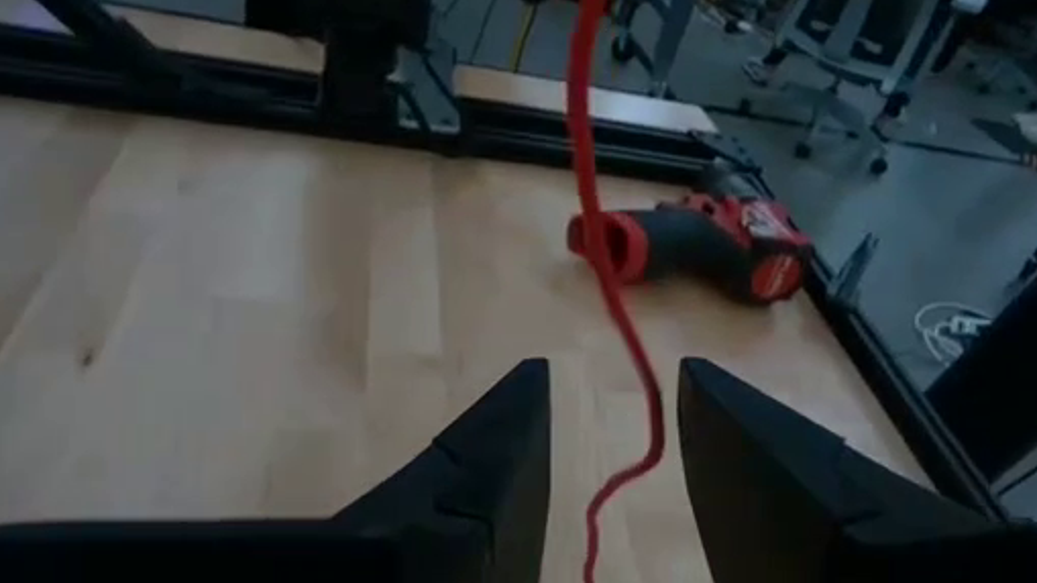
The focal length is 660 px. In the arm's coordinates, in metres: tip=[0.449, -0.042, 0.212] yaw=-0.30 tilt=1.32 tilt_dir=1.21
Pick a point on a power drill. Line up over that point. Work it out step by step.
Power drill: pixel (720, 237)
Spot straight below the gripper: below the picture
Error right in the picture ~ 0.151 m
Error up in the picture ~ 0.328 m
Picture right, in the arm's axes = (cos(yaw), sin(yaw)) = (cos(-0.30), sin(-0.30)) = (0.955, -0.296)
Picture up, in the arm's axes = (-sin(yaw), cos(yaw)) = (0.296, 0.955)
Move = error right * picture right + error up * picture up = 0.151 * (0.955, -0.296) + 0.328 * (0.296, 0.955) = (0.241, 0.269) m
New position = tip + move = (0.449, -0.042) + (0.241, 0.269) = (0.690, 0.227) m
Distance to move = sqrt(0.241**2 + 0.269**2) = 0.361 m
Lined up to begin with (within 0.02 m)? 0.361 >= 0.02, so no
